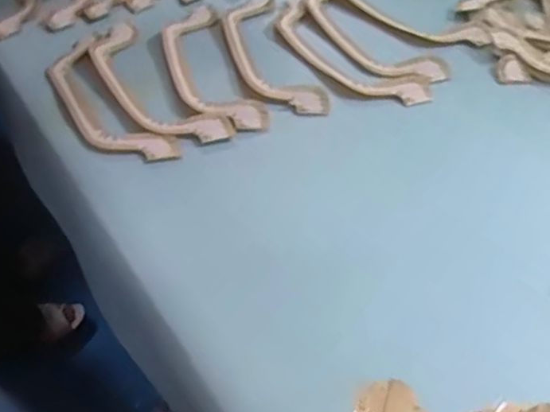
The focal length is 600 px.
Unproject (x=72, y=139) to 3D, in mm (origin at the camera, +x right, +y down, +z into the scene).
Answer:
(-207, -68, 602)

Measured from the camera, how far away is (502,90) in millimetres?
707

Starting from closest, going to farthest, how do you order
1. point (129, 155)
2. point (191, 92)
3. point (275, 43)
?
point (129, 155) → point (191, 92) → point (275, 43)

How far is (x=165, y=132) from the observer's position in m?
0.63

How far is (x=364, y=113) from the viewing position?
2.195ft

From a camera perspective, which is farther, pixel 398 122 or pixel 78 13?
pixel 78 13

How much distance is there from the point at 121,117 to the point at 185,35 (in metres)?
0.17

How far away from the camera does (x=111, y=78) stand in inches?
27.75

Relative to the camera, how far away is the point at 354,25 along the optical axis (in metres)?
0.80

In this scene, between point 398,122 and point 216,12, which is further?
point 216,12

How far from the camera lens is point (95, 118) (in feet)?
2.11

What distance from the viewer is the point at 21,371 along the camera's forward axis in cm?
123.5

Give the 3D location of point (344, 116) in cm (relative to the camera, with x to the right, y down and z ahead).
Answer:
(7.4, -9.7, 66.4)

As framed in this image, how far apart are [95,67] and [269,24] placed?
23.2 centimetres

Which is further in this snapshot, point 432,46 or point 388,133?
point 432,46

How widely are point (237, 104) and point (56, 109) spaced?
195 millimetres

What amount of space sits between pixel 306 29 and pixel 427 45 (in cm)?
15.1

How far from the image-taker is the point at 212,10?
814mm

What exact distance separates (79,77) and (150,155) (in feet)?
0.55

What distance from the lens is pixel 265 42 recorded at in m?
0.76

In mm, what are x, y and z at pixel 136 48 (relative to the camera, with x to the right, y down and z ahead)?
(-175, -198, 754)

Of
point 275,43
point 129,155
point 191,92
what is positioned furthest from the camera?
point 275,43

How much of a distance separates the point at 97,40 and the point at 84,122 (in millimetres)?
176
